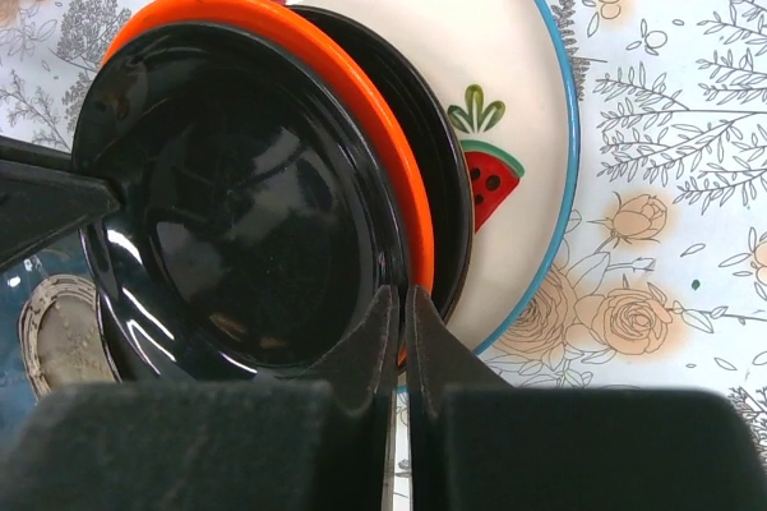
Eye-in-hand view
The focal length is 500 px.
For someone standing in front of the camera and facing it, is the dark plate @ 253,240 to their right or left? Right
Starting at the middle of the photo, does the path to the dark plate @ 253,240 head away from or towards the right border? Away from
